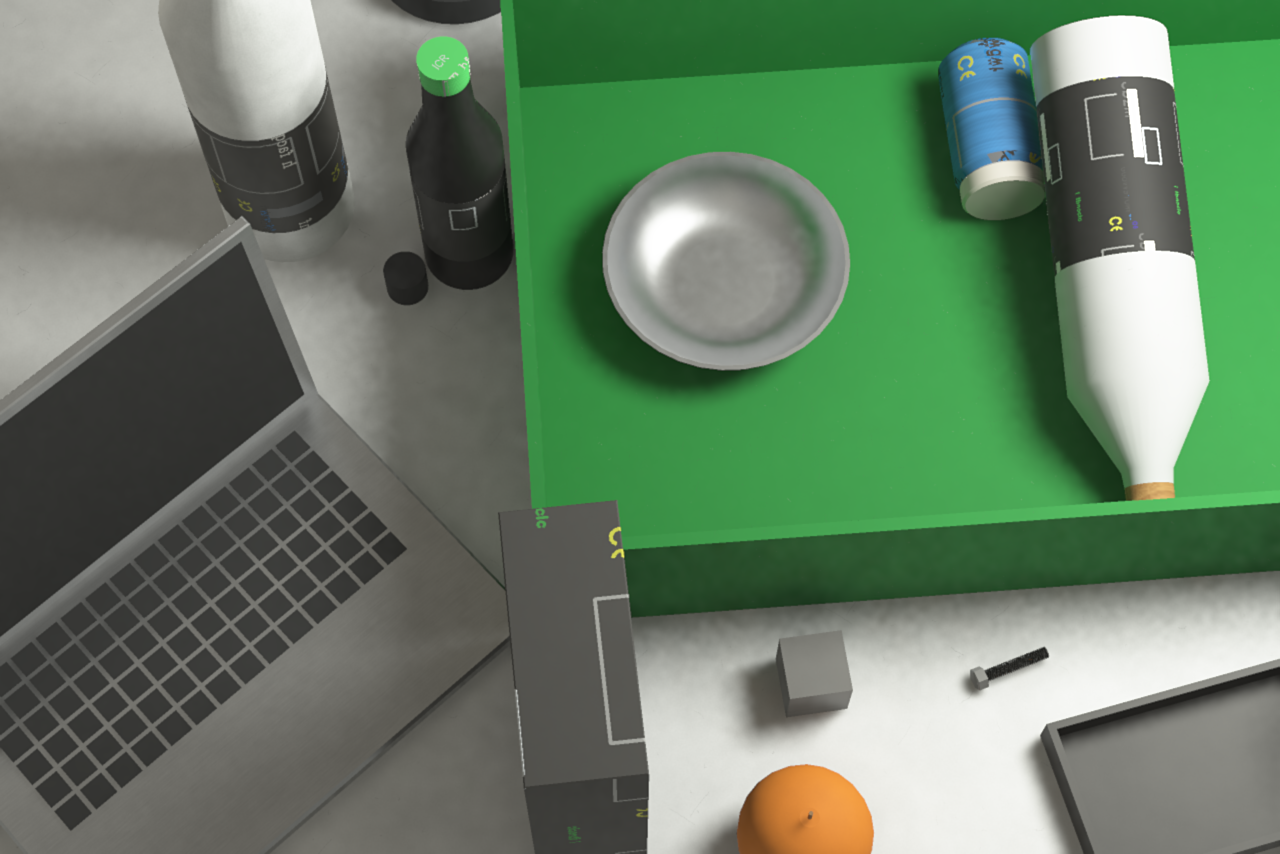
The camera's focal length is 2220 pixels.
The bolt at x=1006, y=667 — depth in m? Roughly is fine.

About 1.4 metres

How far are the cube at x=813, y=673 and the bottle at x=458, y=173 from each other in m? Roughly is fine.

About 0.4 metres

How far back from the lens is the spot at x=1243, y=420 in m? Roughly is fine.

About 1.4 metres

